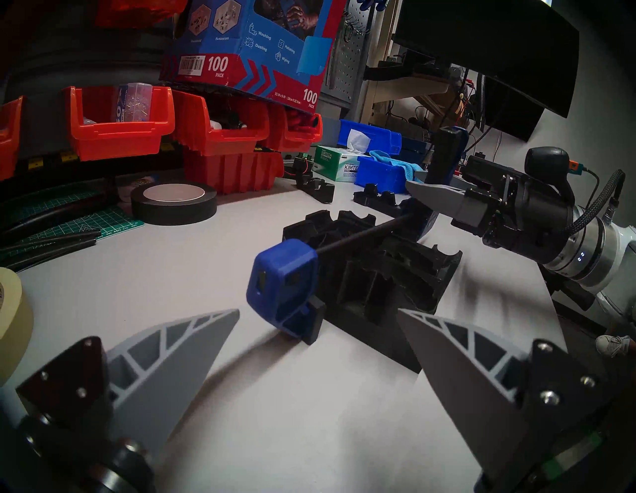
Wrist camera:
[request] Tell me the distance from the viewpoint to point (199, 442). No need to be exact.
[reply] That's 10cm.
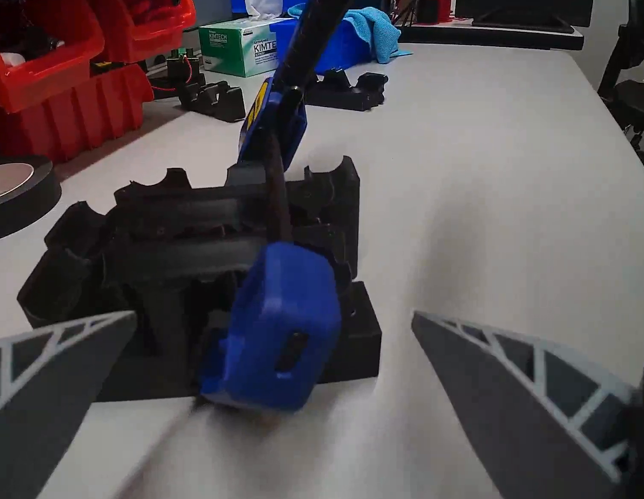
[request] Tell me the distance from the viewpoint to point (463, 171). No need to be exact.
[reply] That's 33cm.
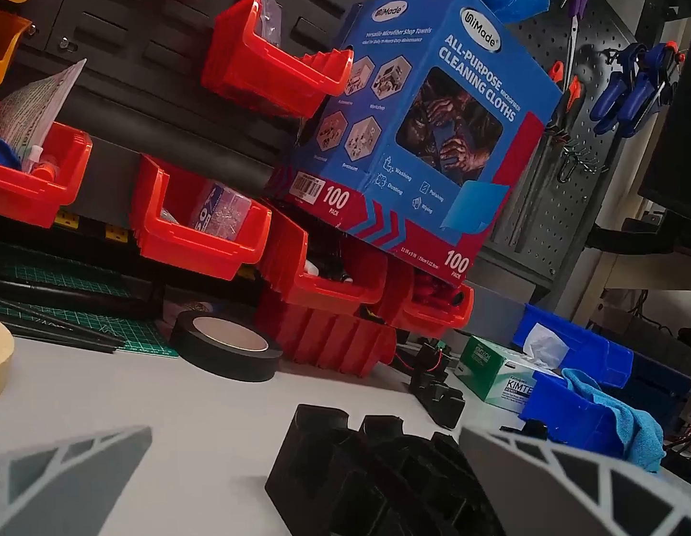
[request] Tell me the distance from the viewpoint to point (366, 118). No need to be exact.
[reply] That's 43cm.
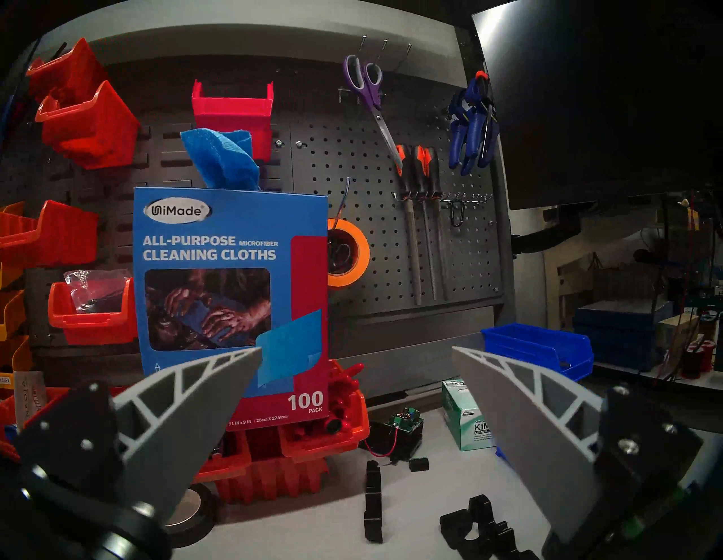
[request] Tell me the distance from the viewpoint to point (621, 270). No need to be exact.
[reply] That's 77cm.
